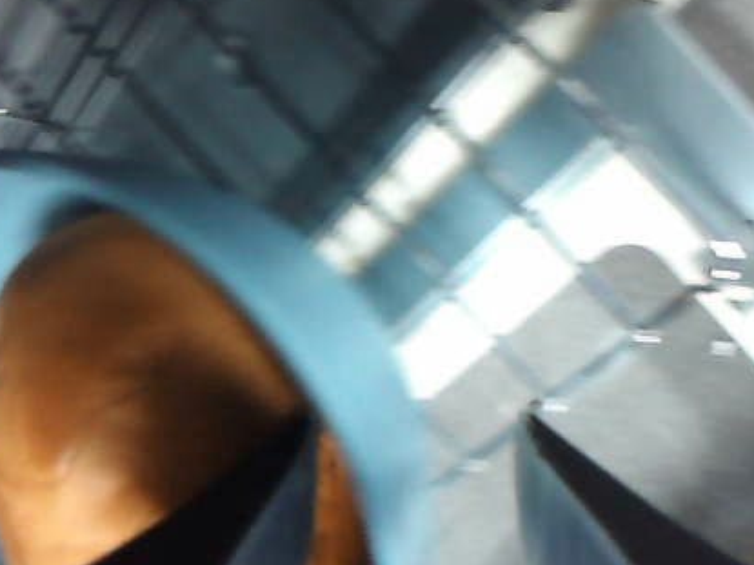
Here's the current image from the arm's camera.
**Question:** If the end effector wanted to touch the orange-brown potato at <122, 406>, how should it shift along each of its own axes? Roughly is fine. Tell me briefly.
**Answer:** Looks like 44 millimeters to the left, 12 millimeters up and 11 millimeters back.

